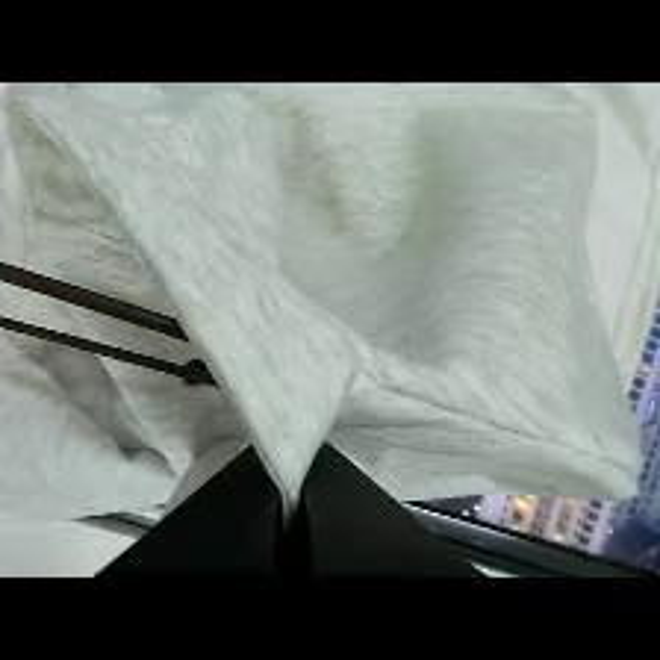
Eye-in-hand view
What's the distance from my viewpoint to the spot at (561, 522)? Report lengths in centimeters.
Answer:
Approx. 43.7 cm.
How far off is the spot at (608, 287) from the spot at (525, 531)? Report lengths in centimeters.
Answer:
Approx. 16.3 cm.
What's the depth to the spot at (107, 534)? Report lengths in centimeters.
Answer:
Approx. 45.2 cm.
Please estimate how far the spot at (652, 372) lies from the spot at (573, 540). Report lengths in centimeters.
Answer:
Approx. 11.8 cm.
